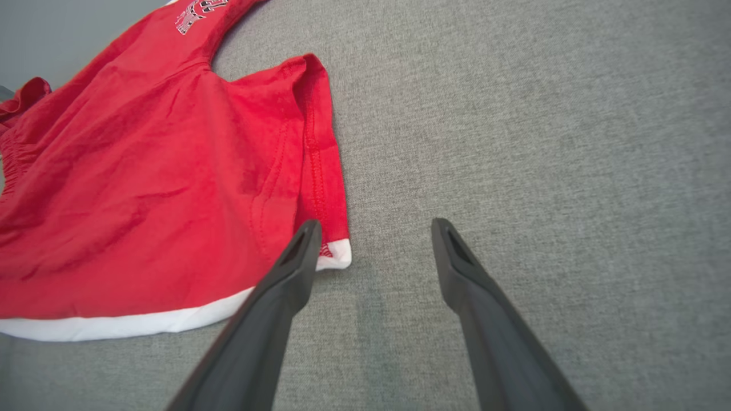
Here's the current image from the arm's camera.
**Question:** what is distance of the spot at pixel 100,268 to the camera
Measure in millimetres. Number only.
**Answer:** 167

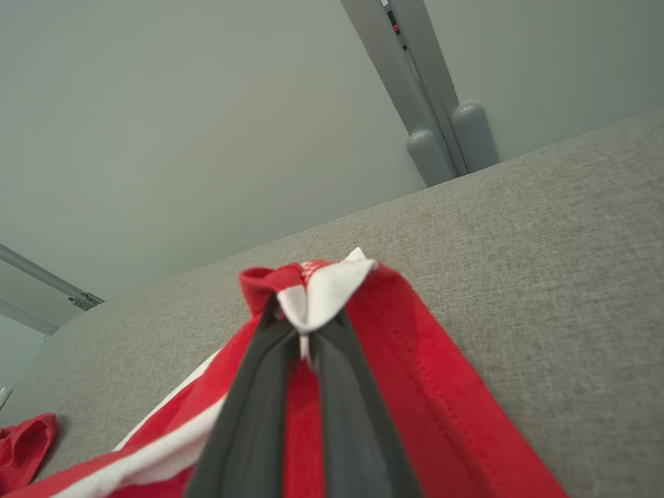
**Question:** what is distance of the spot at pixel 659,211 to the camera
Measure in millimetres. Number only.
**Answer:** 119

